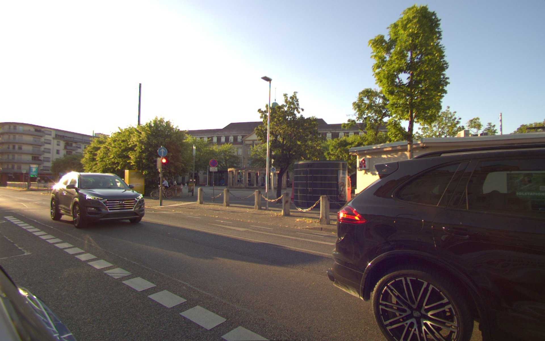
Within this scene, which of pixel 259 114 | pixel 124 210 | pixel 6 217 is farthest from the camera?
pixel 259 114

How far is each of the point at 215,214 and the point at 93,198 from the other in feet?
21.2

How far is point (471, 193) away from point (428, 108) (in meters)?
7.32

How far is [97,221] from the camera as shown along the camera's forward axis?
889 centimetres

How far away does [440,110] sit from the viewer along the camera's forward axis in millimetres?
9155

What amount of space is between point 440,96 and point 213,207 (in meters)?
12.9

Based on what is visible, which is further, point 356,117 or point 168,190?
point 356,117

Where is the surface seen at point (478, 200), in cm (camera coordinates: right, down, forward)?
(169, 24, 227)

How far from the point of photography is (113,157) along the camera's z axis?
1166 inches

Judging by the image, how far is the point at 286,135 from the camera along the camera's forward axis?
19.0m

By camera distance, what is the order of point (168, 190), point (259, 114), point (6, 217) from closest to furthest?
point (6, 217) < point (259, 114) < point (168, 190)

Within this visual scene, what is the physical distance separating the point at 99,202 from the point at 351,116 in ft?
78.8

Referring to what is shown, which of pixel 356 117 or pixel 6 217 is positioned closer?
pixel 6 217

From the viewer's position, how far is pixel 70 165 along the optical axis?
6503 centimetres

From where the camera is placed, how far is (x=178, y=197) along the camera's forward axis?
27.0m

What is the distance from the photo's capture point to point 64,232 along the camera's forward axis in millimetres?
7728

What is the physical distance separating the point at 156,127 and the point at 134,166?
433 cm

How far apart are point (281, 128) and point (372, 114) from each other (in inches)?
367

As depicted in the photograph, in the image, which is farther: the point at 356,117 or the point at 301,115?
the point at 356,117

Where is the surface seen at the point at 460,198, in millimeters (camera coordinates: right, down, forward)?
(1625, 236, 2398)

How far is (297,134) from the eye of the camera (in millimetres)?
20194

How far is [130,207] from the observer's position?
8.97 metres

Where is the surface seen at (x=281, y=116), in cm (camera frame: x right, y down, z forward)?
(93, -362, 1980)
